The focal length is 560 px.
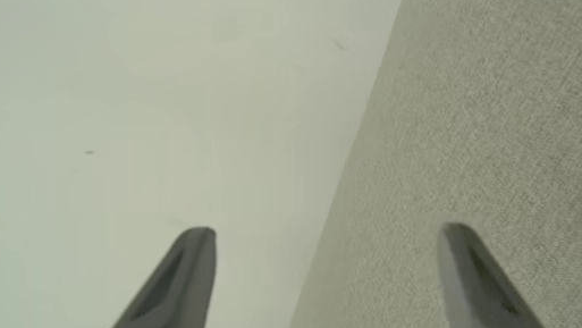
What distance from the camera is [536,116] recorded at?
0.20 m

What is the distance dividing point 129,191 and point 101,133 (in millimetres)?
81

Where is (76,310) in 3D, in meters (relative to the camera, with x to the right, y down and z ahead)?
(-0.305, 0.210, 0.803)

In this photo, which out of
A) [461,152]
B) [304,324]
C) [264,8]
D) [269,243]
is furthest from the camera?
[269,243]

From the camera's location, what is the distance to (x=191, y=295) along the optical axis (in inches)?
3.78

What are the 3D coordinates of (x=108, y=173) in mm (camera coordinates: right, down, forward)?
(-217, 12, 690)

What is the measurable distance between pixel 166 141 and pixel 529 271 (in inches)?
21.05

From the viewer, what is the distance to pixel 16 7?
1.955ft

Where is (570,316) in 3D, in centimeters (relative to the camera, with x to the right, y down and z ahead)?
(9.0, 4.9, 16.6)

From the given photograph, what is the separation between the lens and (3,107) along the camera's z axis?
64.8 cm

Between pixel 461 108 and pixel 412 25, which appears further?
pixel 412 25

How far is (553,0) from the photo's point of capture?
20.4cm

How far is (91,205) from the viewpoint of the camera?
2.339 ft

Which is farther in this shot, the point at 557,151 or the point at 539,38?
the point at 539,38

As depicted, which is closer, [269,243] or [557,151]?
[557,151]

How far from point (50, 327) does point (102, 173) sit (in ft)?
0.95

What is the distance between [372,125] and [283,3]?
9.67 inches

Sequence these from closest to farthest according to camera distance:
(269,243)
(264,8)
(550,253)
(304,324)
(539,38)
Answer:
(550,253) < (539,38) < (304,324) < (264,8) < (269,243)

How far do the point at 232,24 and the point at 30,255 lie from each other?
41.5 centimetres

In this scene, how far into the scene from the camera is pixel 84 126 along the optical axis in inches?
25.95

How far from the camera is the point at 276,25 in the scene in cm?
60.0

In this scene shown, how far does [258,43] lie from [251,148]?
125 mm

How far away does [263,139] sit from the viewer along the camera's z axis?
0.67 metres
